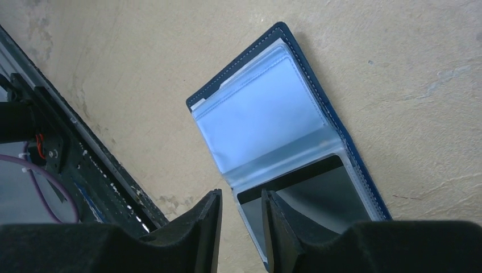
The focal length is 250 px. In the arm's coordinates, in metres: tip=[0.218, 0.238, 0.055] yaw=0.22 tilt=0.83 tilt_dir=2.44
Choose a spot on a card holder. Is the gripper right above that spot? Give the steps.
Card holder: pixel (278, 139)
Where the gripper would land: (268, 169)
Gap right in the picture: about 0.008 m
Gap up in the picture: about 0.024 m
Picture right, in the arm's axes = (cos(yaw), sin(yaw)) = (cos(0.22), sin(0.22)) = (0.976, 0.218)
Picture up, in the arm's axes = (-sin(yaw), cos(yaw)) = (-0.218, 0.976)
Move = gap right * picture right + gap up * picture up = 0.008 * (0.976, 0.218) + 0.024 * (-0.218, 0.976) = (0.003, 0.025) m
Goal = tip + move = (0.218, 0.238) + (0.003, 0.025) = (0.221, 0.263) m
Distance to move = sqrt(0.003^2 + 0.025^2) = 0.025 m
Lined up (within 0.02 m)? 0.025 >= 0.02, so no
